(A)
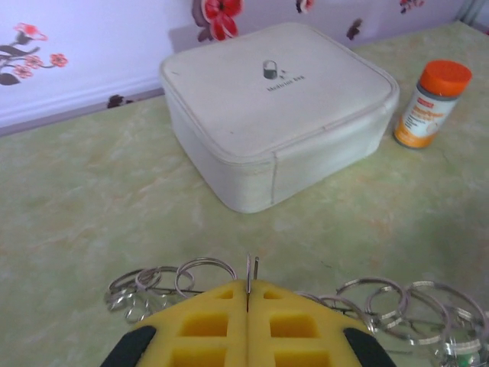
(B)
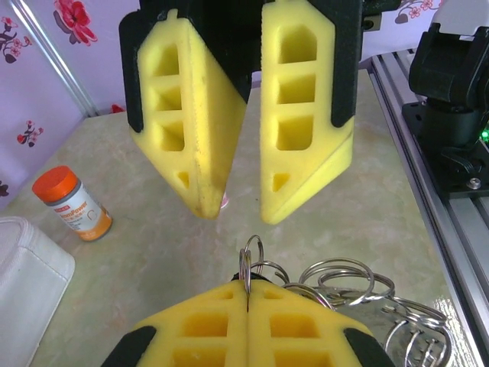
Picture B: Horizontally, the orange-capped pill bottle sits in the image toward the left.
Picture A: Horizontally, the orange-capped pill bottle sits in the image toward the right.
